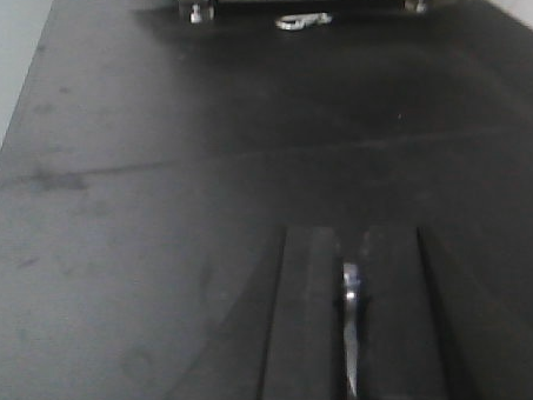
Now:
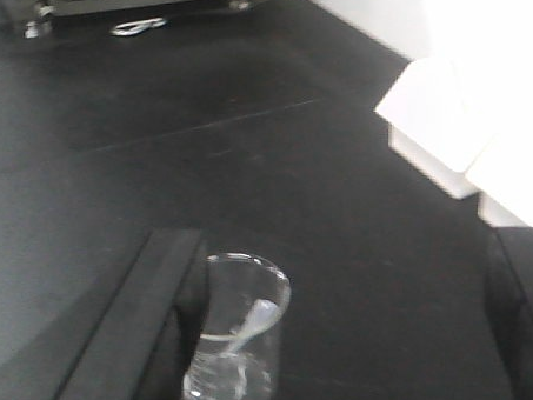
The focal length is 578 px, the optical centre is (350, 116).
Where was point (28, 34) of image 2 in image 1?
[192, 19]
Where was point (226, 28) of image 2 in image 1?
[398, 32]
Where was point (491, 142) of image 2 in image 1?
out of view
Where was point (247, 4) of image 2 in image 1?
[424, 7]
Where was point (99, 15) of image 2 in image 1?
[264, 5]
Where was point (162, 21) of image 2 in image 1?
[329, 18]
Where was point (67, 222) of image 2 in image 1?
[187, 246]
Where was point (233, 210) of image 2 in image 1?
[391, 264]
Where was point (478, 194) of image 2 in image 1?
out of view
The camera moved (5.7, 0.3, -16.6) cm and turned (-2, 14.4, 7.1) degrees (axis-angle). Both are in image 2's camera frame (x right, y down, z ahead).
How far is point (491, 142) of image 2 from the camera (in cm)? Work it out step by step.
Same point in image 1: out of view, so can't triangulate
Depth ≈ 62.4 cm
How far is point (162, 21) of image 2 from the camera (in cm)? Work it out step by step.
Same point in image 1: (329, 18)
Lens distortion: small
Corrected for the turn = (329, 18) rotated by (2, -14.4, -7.1) degrees = (165, 5)
Shift in y = 5 - 21 = -16 px
Pixels from centre = 5 - 116 = -111 px
Depth = (focal length * move down - pixels from centre * move ahead) / shift = (578 * 0.3 - (-111) * (-16.6)) / (-16) = (173.4 - 1842.6) / (-16) = -1669.2 / (-16) = 104.3 cm
